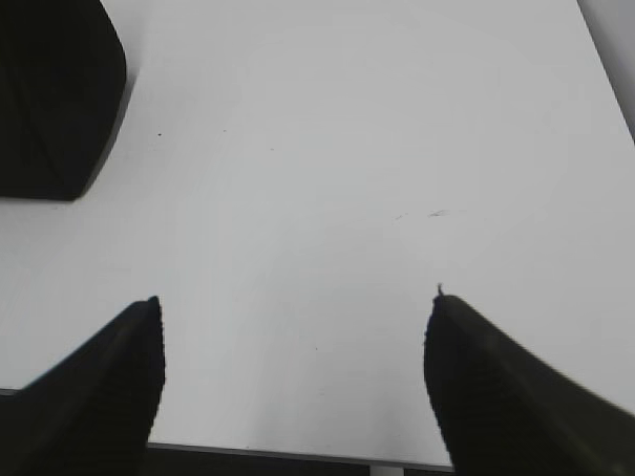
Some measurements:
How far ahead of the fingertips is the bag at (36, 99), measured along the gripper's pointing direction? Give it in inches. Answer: About 9.8 inches.
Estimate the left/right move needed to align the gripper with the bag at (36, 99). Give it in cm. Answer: Maybe 16.5 centimetres to the left.
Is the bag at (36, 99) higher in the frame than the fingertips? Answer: Yes.
